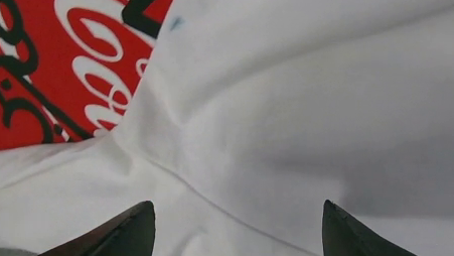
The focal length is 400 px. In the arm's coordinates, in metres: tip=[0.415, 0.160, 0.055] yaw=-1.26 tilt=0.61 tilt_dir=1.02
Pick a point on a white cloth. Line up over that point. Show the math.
White cloth: at (370, 68)
Spot straight below the gripper: (275, 170)
Offset right in the image ~ 0.037 m
Offset up in the image ~ 0.050 m
Image right, in the arm's axes = (cos(yaw), sin(yaw)) = (cos(-1.26), sin(-1.26)) = (0.306, -0.952)
Image up, in the arm's axes = (-sin(yaw), cos(yaw)) = (0.952, 0.306)
Move = offset right * image right + offset up * image up = 0.037 * (0.306, -0.952) + 0.050 * (0.952, 0.306) = (0.059, -0.020) m
New position = tip + move = (0.415, 0.160) + (0.059, -0.020) = (0.474, 0.140) m
Distance to move = sqrt(0.059**2 + (-0.020)**2) = 0.062 m
Lined up to begin with (within 0.02 m)? 0.062 >= 0.02, so no
